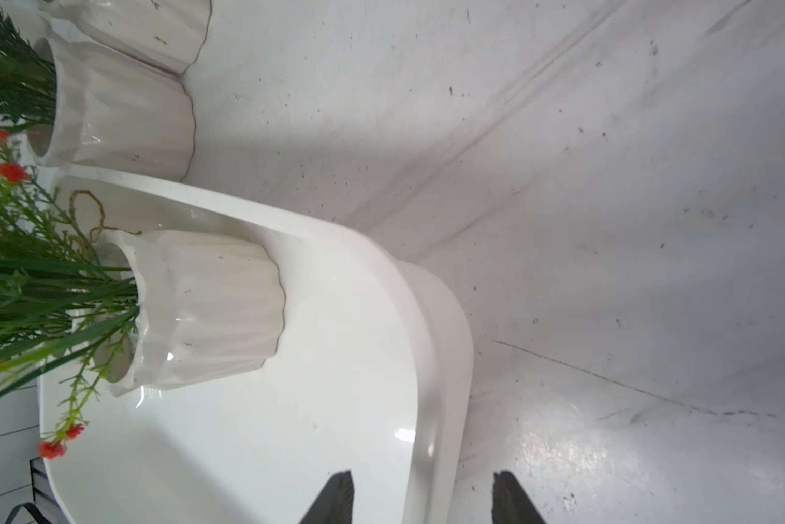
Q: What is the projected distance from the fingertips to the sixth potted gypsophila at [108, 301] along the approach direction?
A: That'd be 0.104 meters.
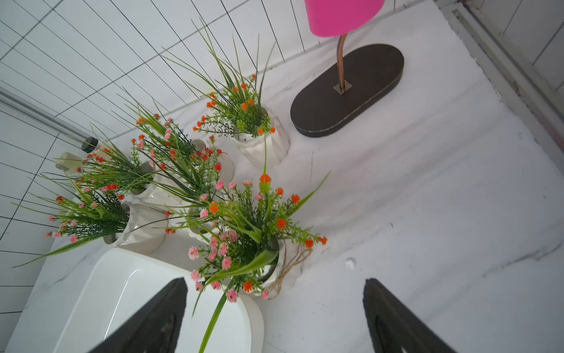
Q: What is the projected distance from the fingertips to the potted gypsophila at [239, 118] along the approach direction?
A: That'd be 0.220 meters.
